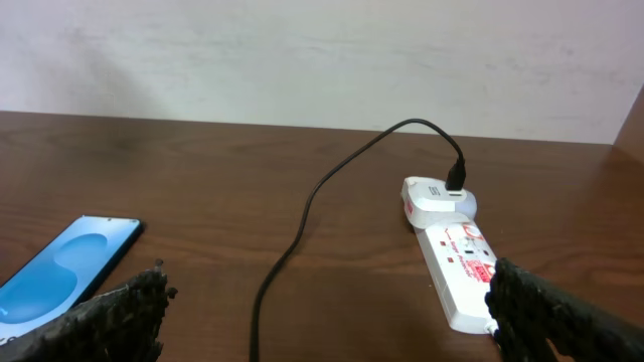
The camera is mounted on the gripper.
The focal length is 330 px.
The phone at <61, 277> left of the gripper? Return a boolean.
true
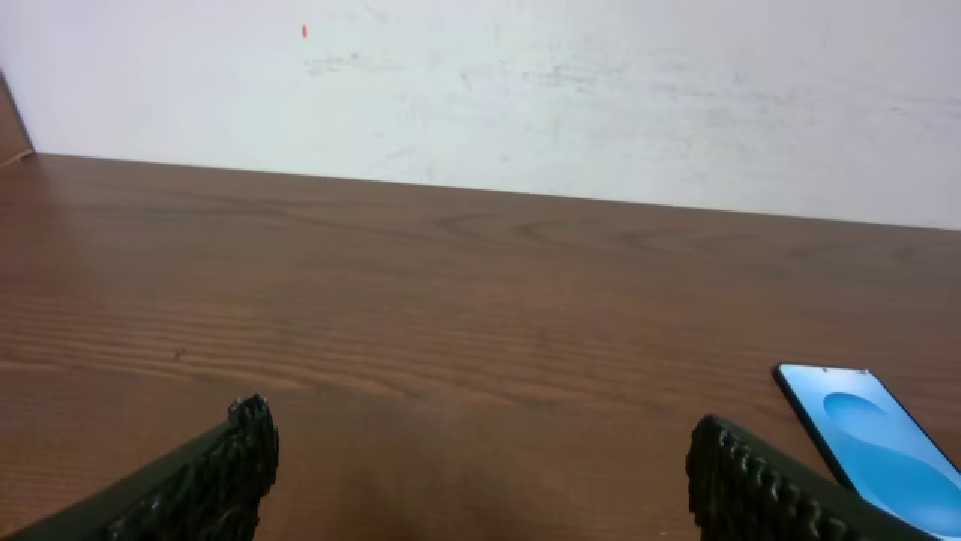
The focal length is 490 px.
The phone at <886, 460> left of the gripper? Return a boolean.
false
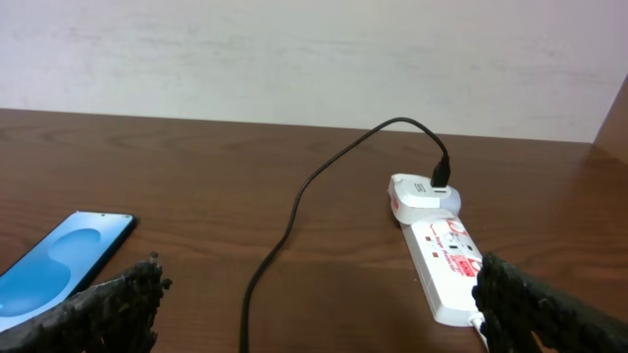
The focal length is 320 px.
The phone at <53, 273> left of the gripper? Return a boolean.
true
